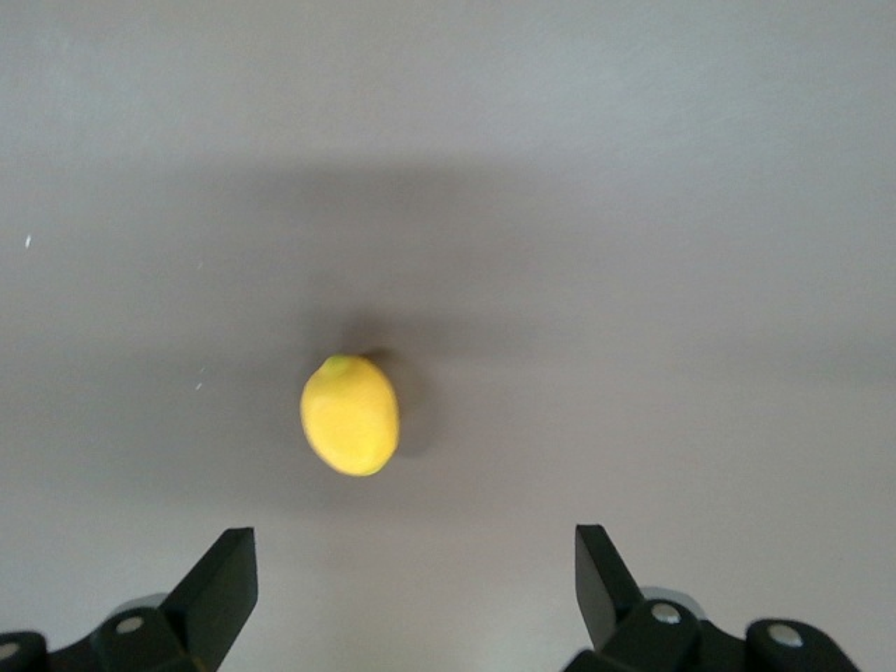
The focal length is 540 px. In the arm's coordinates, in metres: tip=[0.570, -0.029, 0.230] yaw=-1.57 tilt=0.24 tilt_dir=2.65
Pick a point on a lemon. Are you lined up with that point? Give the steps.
Lemon: pixel (350, 405)
Where the gripper would land: (470, 315)
Offset right in the image ≈ -0.077 m
Offset up in the image ≈ -0.051 m
Image right, in the arm's axes = (cos(yaw), sin(yaw)) = (cos(-1.57), sin(-1.57)) = (0.001, -1.000)
Image up, in the arm's axes = (-sin(yaw), cos(yaw)) = (1.000, 0.001)
Move = offset right × image right + offset up × image up = -0.077 × (0.001, -1.000) + (-0.051) × (1.000, 0.001) = (-0.051, 0.077) m
Goal = tip + move = (0.570, -0.029) + (-0.051, 0.077) = (0.519, 0.048) m
Distance to move = √((-0.051)² + 0.077²) = 0.092 m
Lined up (within 0.02 m)? 0.092 ≥ 0.02, so no
